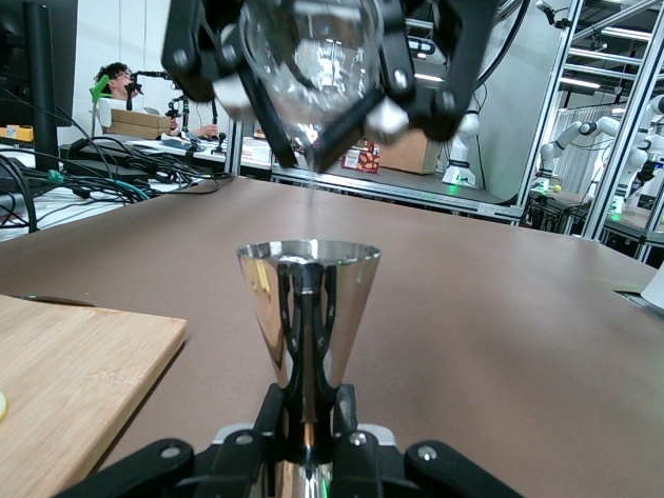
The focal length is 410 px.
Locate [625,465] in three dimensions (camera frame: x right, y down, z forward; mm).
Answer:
(214, 158, 290)

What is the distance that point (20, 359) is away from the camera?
0.271 meters

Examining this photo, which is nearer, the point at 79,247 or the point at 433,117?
the point at 433,117

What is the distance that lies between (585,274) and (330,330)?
90.0 centimetres

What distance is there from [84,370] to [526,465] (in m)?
0.306

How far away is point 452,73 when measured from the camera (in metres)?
0.195

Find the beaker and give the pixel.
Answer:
[309,60]

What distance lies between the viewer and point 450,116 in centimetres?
19.6

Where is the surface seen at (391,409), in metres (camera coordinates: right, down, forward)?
(0.046, 0.124, 0.313)

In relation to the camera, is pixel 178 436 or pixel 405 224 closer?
pixel 178 436

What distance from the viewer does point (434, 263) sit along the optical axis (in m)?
0.735

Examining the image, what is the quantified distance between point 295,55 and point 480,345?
36.2 centimetres

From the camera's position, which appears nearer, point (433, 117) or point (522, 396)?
point (433, 117)

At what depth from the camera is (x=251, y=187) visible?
4.005 ft

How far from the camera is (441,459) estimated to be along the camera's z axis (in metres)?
0.105

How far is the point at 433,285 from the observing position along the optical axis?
61.4 centimetres

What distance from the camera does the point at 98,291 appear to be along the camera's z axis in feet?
1.383

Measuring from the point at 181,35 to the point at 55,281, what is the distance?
0.343 m
